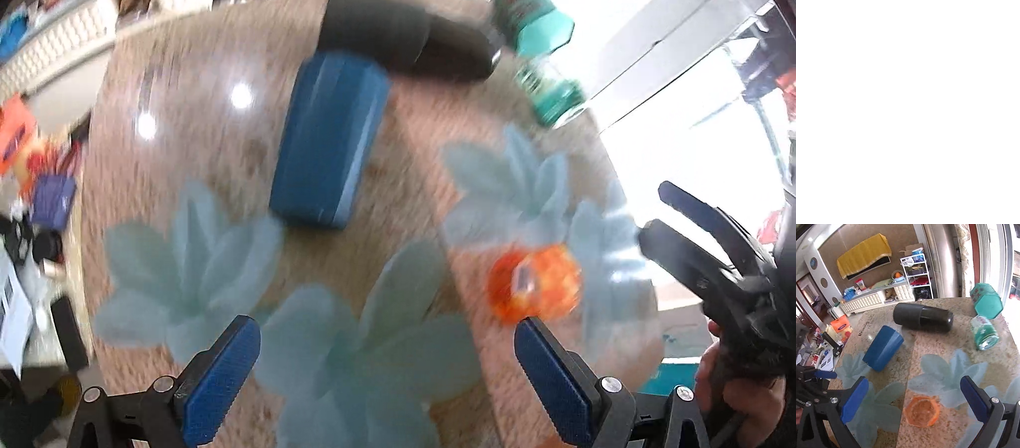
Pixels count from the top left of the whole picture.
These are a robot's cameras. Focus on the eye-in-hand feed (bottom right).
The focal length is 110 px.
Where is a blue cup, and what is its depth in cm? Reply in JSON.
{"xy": [883, 348], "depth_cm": 27.2}
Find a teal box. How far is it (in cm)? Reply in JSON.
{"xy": [986, 303], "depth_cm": 26.4}
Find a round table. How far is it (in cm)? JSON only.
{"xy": [950, 340], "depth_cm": 30.0}
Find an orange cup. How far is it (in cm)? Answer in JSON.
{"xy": [922, 411], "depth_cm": 20.9}
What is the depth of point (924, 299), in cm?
166.0
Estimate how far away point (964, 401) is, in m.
0.197
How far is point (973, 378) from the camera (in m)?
0.222
